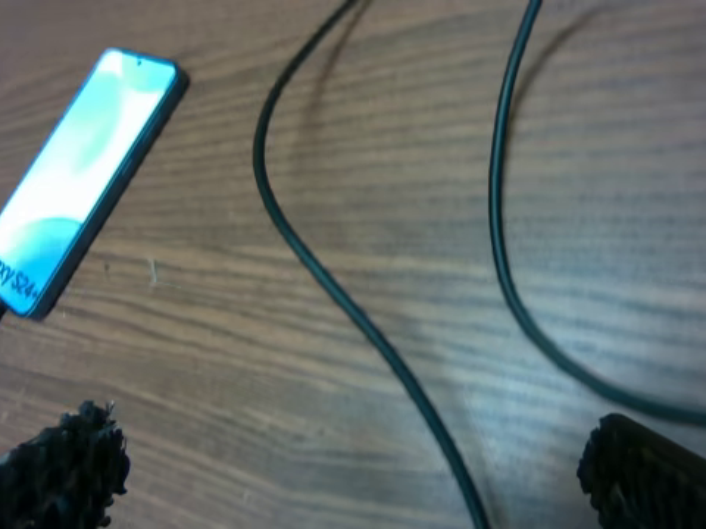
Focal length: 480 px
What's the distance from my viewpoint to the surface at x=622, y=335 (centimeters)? It's about 15.0 centimetres away.
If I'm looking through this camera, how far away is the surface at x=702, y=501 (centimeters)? 6.6 centimetres or so.
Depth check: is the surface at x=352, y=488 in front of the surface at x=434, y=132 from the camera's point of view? Yes
